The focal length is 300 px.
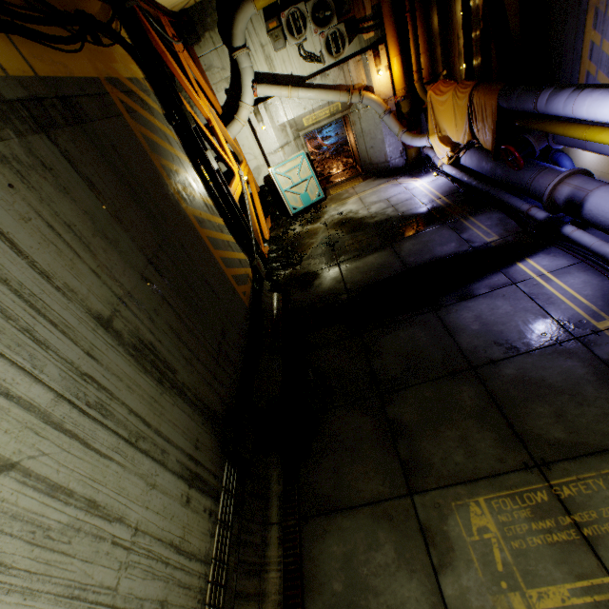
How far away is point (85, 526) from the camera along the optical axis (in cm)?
218

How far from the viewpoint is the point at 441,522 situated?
3.50m

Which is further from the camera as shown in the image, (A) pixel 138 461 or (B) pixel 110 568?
(A) pixel 138 461

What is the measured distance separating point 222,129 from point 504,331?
34.4 feet

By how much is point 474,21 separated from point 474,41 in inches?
18.6

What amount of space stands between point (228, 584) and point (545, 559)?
3.27 meters

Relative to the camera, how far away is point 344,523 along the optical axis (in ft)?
12.6

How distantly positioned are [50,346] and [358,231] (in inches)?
335

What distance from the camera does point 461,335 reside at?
5.30 meters

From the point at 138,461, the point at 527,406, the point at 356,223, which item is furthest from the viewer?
the point at 356,223

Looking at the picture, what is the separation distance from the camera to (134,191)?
4.16 m

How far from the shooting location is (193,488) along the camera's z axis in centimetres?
333

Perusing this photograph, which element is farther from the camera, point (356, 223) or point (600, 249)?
point (356, 223)

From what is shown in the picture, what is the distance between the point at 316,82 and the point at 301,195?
3820 mm

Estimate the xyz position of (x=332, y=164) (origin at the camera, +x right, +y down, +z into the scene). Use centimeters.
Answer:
(146, -731, 1587)

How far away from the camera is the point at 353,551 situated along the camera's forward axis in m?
3.60

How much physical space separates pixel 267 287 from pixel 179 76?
598cm

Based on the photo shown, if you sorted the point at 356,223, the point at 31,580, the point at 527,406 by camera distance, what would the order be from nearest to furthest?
1. the point at 31,580
2. the point at 527,406
3. the point at 356,223

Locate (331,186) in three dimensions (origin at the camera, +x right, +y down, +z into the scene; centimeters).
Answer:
(121, -527, 1354)

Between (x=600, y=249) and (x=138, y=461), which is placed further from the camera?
(x=600, y=249)

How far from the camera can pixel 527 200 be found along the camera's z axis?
752 cm

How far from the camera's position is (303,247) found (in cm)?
1021

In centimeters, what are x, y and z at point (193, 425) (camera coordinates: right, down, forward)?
(-134, 147, 368)
